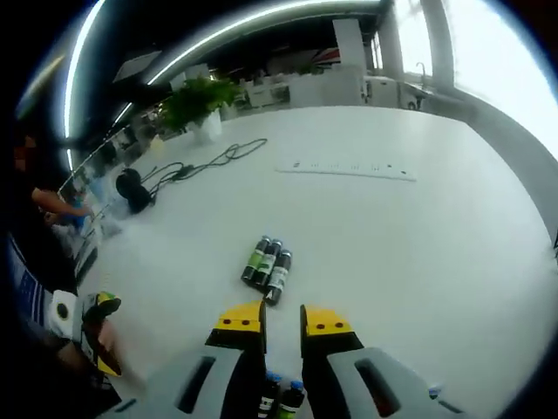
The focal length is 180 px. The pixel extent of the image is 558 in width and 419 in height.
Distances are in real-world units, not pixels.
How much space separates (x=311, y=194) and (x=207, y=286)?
0.737 feet

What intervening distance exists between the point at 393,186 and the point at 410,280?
178 millimetres

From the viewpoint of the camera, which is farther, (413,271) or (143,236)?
(143,236)

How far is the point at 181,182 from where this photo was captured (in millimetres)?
492

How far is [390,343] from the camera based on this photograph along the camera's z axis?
5.15 inches

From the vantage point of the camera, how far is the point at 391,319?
149mm

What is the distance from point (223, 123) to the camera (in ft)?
3.161

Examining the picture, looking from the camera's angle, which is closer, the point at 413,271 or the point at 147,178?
the point at 413,271

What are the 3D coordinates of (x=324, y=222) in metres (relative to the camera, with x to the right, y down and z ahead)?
(0.053, 0.011, 0.266)

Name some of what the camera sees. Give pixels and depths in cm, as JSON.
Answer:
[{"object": "white tabletop", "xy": [410, 236], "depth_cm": 21.3}]

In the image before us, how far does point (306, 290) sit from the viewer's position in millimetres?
199

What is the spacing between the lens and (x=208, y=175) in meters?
0.470

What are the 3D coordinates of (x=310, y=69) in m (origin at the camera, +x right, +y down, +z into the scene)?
(0.548, -3.606, 3.525)

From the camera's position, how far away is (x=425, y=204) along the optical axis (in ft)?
0.796

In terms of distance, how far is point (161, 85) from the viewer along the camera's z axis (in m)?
3.518

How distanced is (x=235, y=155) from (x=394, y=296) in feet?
1.703

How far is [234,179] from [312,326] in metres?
0.388

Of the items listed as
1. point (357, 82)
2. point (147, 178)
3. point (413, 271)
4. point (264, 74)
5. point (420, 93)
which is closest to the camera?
point (413, 271)
